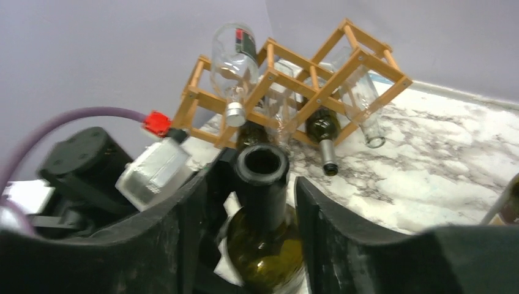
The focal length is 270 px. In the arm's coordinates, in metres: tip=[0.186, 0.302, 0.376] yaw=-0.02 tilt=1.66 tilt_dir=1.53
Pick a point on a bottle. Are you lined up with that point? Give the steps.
Bottle: at (264, 238)
Spot straight below the gripper: below the image
Gap right in the image ~ -0.012 m
Gap up in the image ~ 0.003 m
Image right, in the arm's axes = (cos(yaw), sin(yaw)) = (cos(-0.02), sin(-0.02)) = (1.000, -0.020)
Image up, in the arm's axes = (-sin(yaw), cos(yaw)) = (0.020, 1.000)
Move = gap right * image right + gap up * image up = -0.012 * (1.000, -0.020) + 0.003 * (0.020, 1.000) = (-0.012, 0.003) m
Target = tip + move = (0.186, 0.302) + (-0.012, 0.003) = (0.174, 0.305) m
Length of the move = sqrt((-0.012)**2 + 0.003**2) = 0.012 m
Lined up (within 0.02 m)? 0.012 < 0.02, so yes
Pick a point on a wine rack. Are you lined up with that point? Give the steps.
Wine rack: at (327, 97)
Spot straight below the gripper: below the image
Gap right in the image ~ 0.078 m
Gap up in the image ~ 0.324 m
Image right, in the arm's axes = (cos(yaw), sin(yaw)) = (cos(-0.02), sin(-0.02)) = (1.000, -0.020)
Image up, in the arm's axes = (-sin(yaw), cos(yaw)) = (0.020, 1.000)
Move = gap right * image right + gap up * image up = 0.078 * (1.000, -0.020) + 0.324 * (0.020, 1.000) = (0.084, 0.322) m
Target = tip + move = (0.186, 0.302) + (0.084, 0.322) = (0.270, 0.624) m
Length of the move = sqrt(0.084**2 + 0.322**2) = 0.333 m
Lined up (within 0.02 m)? 0.333 >= 0.02, so no
